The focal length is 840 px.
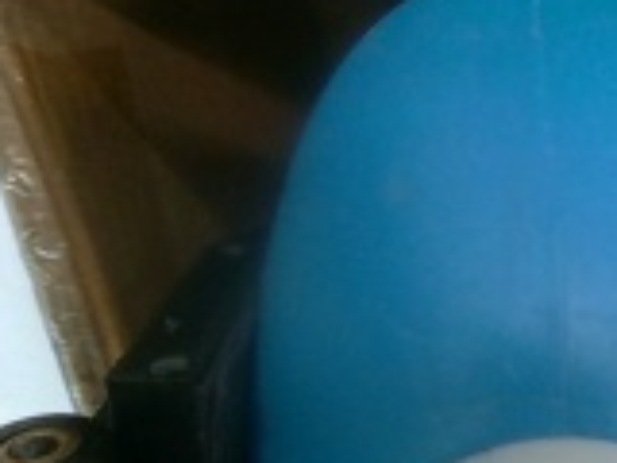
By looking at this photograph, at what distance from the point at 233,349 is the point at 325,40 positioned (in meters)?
0.176

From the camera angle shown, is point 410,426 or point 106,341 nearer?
point 410,426

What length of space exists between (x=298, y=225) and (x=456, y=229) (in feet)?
0.056

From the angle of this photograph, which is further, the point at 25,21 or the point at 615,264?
the point at 25,21

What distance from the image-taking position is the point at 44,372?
29.8cm

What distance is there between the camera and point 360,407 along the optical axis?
0.072m

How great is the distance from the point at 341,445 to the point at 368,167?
26 mm

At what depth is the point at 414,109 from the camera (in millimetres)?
80

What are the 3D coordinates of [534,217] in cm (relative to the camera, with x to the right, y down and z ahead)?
(2.0, -0.1, 7.1)

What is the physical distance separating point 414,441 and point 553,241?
0.021 meters

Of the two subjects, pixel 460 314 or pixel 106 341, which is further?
pixel 106 341

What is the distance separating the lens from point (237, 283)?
89 millimetres

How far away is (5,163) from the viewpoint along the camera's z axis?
0.312ft

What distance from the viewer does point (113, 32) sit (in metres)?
0.117

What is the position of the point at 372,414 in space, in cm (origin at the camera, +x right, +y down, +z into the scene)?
(0.6, 1.6, 7.2)

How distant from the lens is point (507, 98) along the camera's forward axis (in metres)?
0.077

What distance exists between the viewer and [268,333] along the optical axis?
0.268 ft

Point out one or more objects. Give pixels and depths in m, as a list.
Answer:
- blue bottle [545,272]: 0.070 m
